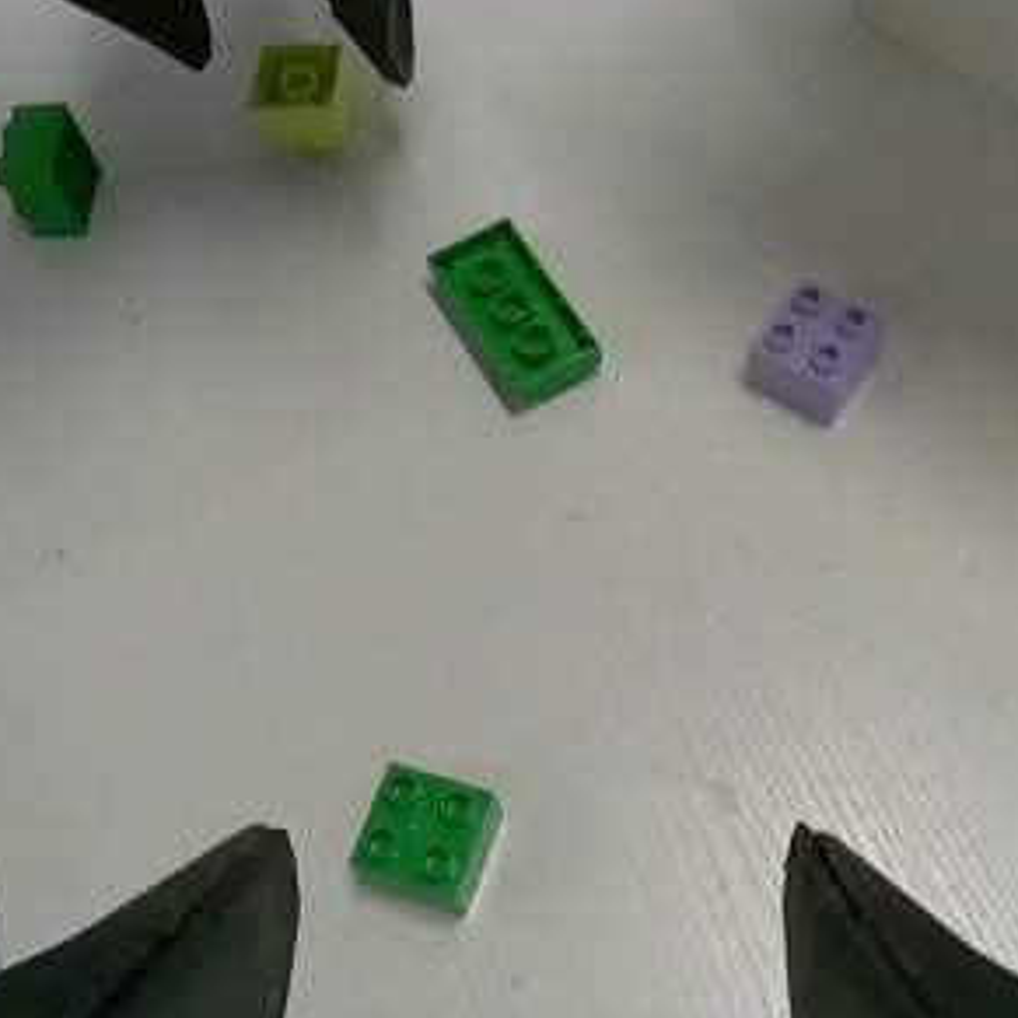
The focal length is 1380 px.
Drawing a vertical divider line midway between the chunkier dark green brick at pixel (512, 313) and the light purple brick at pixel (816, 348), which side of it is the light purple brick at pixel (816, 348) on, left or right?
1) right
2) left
1)
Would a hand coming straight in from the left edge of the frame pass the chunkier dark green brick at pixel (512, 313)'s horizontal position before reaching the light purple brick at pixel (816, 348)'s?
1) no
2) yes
2)
